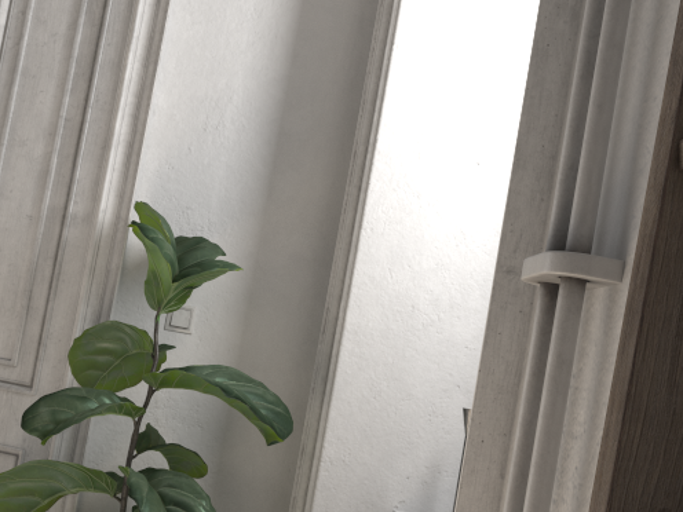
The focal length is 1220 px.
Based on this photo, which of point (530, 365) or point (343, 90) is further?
point (343, 90)

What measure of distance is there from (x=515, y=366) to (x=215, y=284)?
2.29 m

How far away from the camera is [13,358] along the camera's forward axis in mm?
3507

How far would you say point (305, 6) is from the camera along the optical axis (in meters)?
3.60

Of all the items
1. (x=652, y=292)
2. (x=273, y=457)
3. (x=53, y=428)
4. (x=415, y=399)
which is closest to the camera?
(x=652, y=292)

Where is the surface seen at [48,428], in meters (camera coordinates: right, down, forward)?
(-0.70, 0.41, 2.90)

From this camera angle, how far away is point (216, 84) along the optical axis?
3.55 m

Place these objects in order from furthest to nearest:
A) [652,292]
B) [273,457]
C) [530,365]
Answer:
[273,457]
[530,365]
[652,292]

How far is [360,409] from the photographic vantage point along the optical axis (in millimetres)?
3145

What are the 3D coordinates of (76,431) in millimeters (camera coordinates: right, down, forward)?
(-746, 494, 3409)

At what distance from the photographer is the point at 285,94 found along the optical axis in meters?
3.57

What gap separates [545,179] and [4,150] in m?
2.65

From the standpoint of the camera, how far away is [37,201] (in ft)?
11.7

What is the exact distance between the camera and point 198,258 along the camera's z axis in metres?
3.18

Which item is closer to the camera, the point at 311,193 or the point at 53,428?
the point at 53,428

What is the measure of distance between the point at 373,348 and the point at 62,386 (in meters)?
0.92

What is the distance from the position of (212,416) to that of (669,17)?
2610 mm

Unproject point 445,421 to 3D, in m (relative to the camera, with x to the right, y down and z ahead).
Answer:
(0.27, 0.43, 3.17)

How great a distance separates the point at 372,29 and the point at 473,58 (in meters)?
0.46

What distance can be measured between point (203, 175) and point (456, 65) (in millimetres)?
800

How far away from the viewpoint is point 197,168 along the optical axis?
3526 millimetres

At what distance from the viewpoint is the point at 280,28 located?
3.59 metres
